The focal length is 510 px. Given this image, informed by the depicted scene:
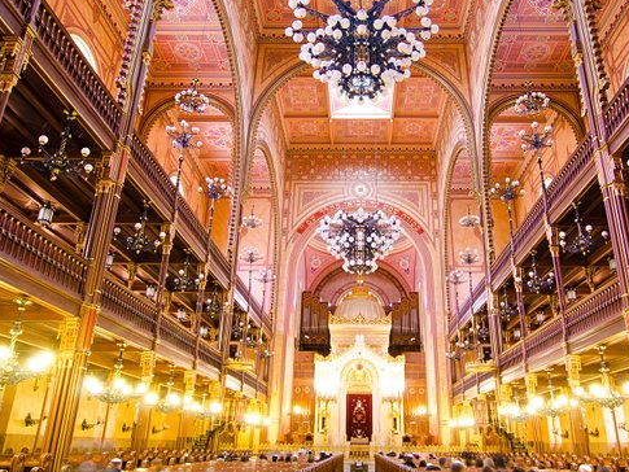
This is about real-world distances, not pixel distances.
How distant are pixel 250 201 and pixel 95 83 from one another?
19.0 metres

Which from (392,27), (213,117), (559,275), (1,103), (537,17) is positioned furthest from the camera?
(213,117)

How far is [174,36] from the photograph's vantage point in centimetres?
1985

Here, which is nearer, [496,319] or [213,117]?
[496,319]

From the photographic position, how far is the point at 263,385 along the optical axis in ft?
89.5

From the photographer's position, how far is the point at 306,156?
30002 millimetres

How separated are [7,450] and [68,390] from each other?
8.16m

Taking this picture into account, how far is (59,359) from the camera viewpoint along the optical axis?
9676 mm

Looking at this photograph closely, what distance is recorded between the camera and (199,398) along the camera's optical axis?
24.4m

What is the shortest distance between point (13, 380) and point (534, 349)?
13.8m

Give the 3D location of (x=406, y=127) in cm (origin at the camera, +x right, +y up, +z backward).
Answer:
(517, 603, -2758)

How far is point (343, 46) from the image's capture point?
11.4 metres

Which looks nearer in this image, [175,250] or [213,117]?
[175,250]

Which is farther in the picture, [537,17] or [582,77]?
[537,17]

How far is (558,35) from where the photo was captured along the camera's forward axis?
18303 mm

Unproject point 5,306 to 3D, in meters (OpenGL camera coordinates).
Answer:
(-5.91, -1.35, -10.41)

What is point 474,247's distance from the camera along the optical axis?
2762cm

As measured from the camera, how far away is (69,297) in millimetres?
9718

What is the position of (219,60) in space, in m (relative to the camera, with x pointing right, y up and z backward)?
(-3.81, 7.21, -20.93)

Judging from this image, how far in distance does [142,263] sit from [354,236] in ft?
23.9

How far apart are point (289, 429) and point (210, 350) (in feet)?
43.7

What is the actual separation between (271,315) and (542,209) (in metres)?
17.3

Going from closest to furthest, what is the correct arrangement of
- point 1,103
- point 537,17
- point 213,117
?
point 1,103 → point 537,17 → point 213,117
